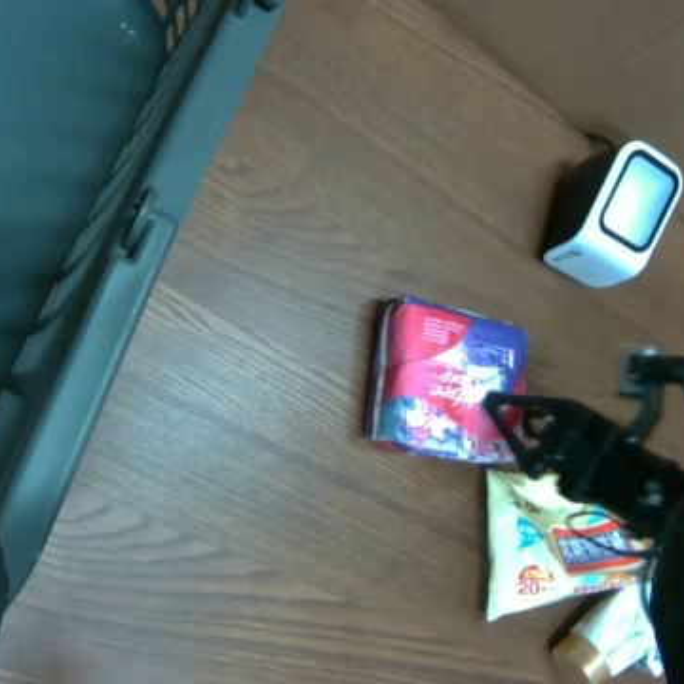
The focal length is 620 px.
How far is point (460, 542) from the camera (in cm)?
56.5
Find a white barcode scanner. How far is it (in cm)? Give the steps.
Location: (616, 192)
Endpoints: (575, 277), (643, 143)
Size in the image = √((643 − 575)² + (277 − 143)²) = 150 px
True size ≈ 13.8 cm
Distance from the camera = focal length × true size ÷ size in the image = 620 × 13.8 ÷ 150 = 57.0 cm
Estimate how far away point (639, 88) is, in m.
0.594
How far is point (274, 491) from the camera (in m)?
0.496
